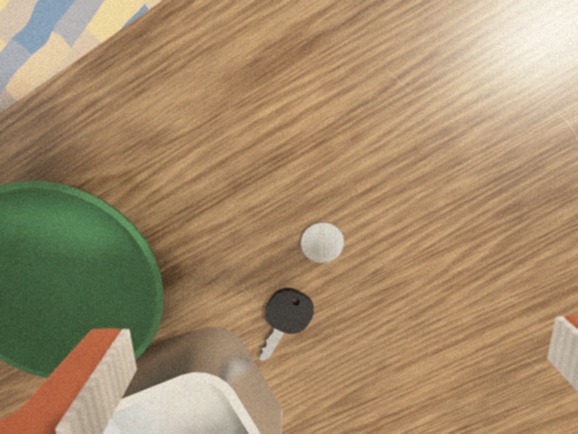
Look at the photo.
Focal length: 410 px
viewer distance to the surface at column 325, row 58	17.1 cm
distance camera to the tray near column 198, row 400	22.2 cm
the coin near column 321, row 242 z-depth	19.4 cm
